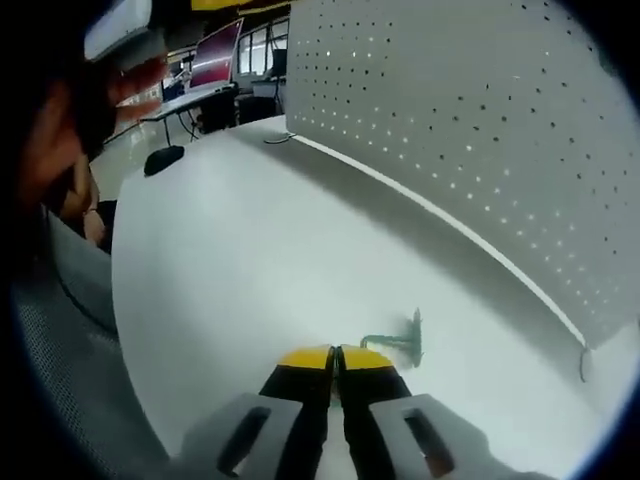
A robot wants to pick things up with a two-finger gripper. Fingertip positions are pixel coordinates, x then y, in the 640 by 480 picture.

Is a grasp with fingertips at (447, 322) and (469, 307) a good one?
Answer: No

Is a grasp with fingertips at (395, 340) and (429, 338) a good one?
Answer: Yes

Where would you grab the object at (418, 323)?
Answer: [[396, 338], [428, 339]]

